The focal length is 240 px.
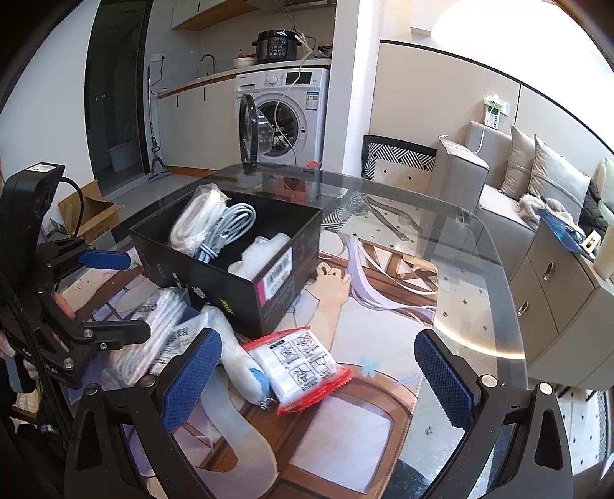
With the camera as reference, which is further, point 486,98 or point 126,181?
point 126,181

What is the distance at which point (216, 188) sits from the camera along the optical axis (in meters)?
0.229

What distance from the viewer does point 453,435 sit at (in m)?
0.128

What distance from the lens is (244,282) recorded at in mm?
146

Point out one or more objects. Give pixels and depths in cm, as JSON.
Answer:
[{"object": "red-edged packet", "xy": [299, 365], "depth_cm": 15.5}, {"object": "white soft roll", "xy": [237, 361], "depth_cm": 14.1}]

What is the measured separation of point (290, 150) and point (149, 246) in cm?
124.7

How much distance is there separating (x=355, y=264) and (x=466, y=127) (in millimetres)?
1595

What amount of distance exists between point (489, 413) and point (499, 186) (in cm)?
167.6

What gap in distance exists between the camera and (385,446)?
12.7cm

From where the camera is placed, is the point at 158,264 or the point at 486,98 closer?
the point at 158,264

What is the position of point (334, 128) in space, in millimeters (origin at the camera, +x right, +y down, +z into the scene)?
(85, -744, 1115)

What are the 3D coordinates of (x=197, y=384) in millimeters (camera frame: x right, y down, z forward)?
(-48, 47, 76)

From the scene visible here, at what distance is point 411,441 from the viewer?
0.128 m

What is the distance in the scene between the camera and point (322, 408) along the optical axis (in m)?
0.151

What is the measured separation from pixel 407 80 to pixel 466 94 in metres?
0.421

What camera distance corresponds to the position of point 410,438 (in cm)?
13.0

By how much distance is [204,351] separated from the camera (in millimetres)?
88
